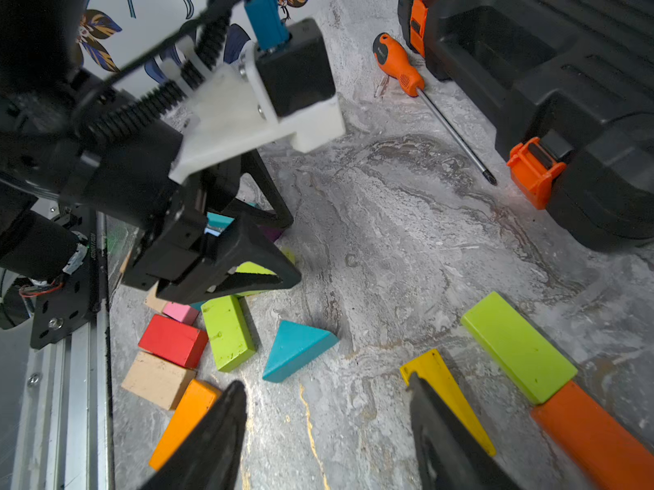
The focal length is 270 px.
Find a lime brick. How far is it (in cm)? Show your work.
Location: (518, 347)
Edges: (498, 364), (537, 330)
Apparent size = sqrt((537 - 498)^2 + (364 - 330)^2) = 52 px
True size: about 3.3 cm
Distance = focal length * true size / apparent size = 270 * 3.3 / 52 = 17.1 cm
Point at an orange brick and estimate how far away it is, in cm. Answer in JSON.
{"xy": [603, 441], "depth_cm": 14.6}
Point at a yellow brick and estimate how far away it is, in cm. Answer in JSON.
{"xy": [446, 381], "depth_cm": 17.6}
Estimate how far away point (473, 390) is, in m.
0.18
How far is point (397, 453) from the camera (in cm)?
17.7
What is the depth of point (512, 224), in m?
0.23
